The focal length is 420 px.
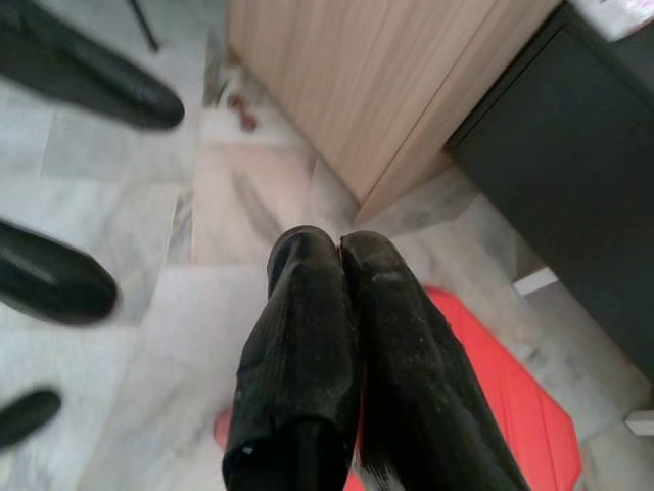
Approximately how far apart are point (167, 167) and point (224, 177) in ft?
0.44

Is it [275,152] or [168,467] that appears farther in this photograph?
[275,152]

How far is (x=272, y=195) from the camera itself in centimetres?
99.6

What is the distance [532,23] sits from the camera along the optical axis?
611mm

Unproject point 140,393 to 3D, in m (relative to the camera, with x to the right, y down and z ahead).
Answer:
(-0.350, 0.279, 0.769)

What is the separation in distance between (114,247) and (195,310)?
0.728 ft

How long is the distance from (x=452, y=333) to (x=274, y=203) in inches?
37.18

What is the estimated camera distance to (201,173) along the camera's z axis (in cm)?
97.7

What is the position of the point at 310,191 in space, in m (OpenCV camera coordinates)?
(-0.040, -0.134, 1.026)

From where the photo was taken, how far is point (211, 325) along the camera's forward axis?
848mm

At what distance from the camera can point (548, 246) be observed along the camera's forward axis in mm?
838

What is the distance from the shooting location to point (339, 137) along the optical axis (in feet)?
2.88

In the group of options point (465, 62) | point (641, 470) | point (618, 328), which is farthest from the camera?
point (641, 470)

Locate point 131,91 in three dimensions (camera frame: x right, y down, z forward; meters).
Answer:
(-0.064, -0.051, 0.133)

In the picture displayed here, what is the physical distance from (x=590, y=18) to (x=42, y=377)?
3.531ft

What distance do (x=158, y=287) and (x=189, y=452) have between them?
12.82 inches

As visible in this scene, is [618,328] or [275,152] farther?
[275,152]

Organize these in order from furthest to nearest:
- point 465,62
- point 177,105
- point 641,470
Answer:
point 641,470 → point 465,62 → point 177,105

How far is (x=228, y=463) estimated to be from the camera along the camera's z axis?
0.06 meters

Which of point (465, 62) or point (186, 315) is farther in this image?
point (186, 315)

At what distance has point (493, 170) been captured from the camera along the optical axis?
0.83 m

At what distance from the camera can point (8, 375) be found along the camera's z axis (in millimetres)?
730
